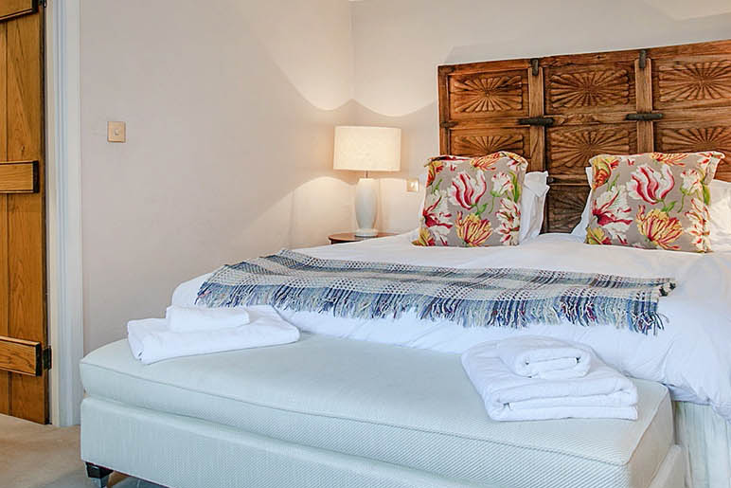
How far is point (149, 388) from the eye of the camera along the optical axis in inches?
86.9

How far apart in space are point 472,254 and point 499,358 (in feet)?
3.94

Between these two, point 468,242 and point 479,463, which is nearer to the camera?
point 479,463

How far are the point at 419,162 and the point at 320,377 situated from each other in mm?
2798

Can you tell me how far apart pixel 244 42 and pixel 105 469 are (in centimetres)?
231

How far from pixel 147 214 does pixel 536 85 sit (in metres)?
2.26

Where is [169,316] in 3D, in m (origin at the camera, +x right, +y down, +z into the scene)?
(-0.63, 0.22, 2.40)

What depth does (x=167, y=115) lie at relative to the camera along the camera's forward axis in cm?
339

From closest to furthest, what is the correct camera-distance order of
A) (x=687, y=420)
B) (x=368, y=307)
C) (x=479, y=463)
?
(x=479, y=463), (x=687, y=420), (x=368, y=307)

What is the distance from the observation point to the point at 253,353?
2.19 m

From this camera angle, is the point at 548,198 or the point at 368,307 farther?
the point at 548,198

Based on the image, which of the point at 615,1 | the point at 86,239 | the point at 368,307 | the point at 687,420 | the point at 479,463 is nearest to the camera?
the point at 479,463

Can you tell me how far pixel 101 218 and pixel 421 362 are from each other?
176 cm

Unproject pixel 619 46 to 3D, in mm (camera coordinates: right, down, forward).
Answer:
(1460, -1126, 3778)

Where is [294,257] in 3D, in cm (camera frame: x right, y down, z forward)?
(-29, 4, 297)

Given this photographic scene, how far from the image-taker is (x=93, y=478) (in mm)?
2472

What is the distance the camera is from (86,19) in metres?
3.00

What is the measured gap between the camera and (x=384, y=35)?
15.1ft

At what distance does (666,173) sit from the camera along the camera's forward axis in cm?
312

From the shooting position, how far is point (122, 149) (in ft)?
10.5

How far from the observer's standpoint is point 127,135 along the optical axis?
3205 mm

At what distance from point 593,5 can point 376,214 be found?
1860mm
